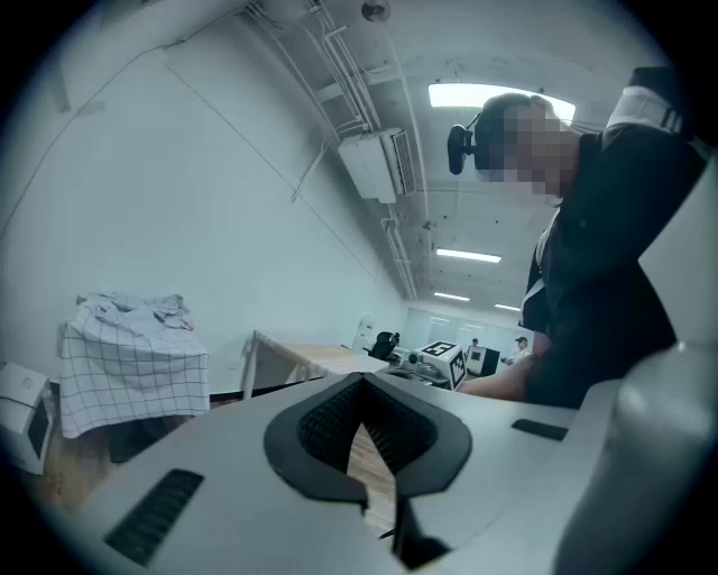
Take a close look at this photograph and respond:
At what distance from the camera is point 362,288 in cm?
321.6

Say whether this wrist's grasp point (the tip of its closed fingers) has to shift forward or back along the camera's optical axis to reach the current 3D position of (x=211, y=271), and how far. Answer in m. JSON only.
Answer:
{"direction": "forward", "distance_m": 0.916}

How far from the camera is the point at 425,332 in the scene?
5.669 m

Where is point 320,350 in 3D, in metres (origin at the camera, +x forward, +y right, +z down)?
(1.417, -0.325, 0.561)

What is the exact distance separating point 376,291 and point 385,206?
1.832 metres

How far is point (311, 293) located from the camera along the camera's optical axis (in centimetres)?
203.0

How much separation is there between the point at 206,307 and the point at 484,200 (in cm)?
383.8

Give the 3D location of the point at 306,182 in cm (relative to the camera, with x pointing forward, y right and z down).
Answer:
(163.3, -54.9, -114.2)

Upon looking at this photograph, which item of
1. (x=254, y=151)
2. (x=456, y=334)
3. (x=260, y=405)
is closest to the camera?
(x=260, y=405)

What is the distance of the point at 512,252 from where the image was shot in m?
3.022

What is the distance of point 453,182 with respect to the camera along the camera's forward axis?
7.081 feet

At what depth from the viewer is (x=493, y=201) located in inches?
86.84

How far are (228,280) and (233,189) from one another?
719mm

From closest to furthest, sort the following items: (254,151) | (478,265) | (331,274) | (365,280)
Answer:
(254,151) → (331,274) → (365,280) → (478,265)

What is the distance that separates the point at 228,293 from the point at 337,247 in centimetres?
151.1

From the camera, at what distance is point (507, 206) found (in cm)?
212.8

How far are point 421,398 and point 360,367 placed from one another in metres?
1.285

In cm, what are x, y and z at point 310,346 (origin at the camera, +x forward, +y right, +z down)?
(148.4, -43.4, 54.7)

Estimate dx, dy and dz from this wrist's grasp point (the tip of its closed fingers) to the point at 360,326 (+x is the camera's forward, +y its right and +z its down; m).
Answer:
(3.278, 0.060, 0.742)

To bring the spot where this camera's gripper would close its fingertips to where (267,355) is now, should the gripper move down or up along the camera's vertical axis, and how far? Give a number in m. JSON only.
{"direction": "down", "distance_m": 0.650}

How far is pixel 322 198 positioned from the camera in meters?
1.893

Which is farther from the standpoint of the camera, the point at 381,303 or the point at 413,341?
the point at 413,341

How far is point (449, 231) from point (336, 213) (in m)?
2.612

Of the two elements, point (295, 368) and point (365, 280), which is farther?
point (365, 280)

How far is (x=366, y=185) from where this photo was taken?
2080 mm

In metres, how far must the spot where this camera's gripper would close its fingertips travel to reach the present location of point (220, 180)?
1.554

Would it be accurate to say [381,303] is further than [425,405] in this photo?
Yes
